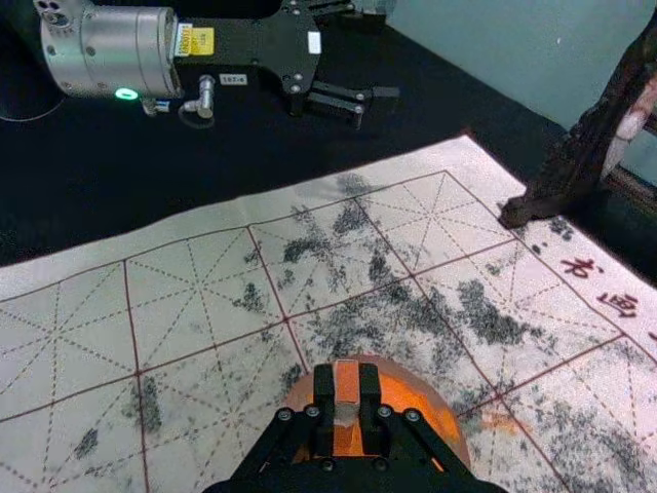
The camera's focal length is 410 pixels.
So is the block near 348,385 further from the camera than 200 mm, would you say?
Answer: No
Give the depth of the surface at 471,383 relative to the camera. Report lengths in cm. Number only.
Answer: 24.1
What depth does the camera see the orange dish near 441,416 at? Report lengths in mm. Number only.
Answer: 211
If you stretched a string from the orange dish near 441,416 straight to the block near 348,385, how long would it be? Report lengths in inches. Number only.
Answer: 3.6
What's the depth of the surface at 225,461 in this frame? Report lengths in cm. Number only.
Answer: 21.5
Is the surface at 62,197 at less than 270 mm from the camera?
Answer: No
